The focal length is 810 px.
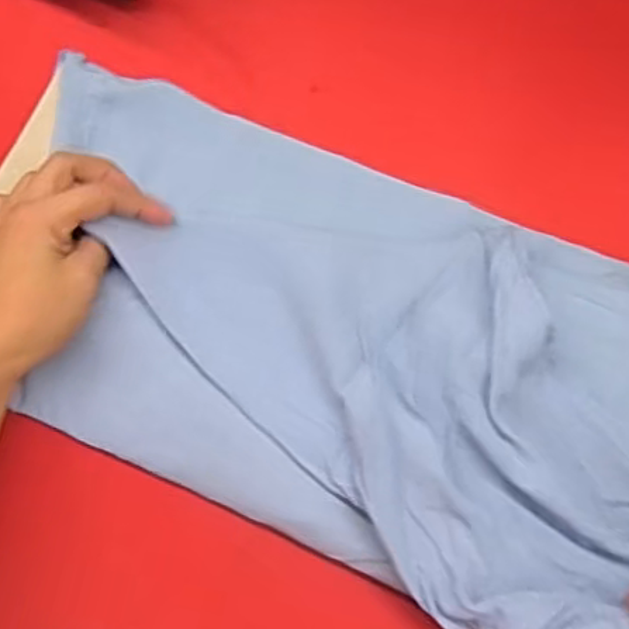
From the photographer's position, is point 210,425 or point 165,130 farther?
point 165,130

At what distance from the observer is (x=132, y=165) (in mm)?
457

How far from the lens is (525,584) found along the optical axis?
0.381 m

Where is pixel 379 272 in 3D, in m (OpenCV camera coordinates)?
(0.032, -0.024, 0.435)

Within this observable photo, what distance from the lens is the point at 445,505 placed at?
38.1 centimetres

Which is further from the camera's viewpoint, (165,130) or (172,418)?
(165,130)

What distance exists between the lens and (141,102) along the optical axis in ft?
1.566

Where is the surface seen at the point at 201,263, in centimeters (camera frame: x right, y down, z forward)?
(-6.2, -2.9, 43.4)

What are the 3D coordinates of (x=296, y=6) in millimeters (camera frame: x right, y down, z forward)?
(-14, -205, 525)

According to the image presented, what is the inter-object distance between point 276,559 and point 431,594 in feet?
0.296

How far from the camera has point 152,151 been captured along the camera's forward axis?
0.464m

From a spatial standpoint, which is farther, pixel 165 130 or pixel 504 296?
pixel 165 130

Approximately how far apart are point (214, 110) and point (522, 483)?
0.270 m

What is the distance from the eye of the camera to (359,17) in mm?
533

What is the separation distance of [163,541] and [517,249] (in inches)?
9.25

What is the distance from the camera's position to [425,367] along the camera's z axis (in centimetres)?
40.8

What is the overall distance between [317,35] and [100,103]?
149 mm

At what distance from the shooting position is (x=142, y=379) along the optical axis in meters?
0.417

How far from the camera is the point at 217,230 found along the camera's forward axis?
445 millimetres

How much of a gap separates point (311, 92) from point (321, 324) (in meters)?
0.165

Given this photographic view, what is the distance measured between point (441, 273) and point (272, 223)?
9.6cm
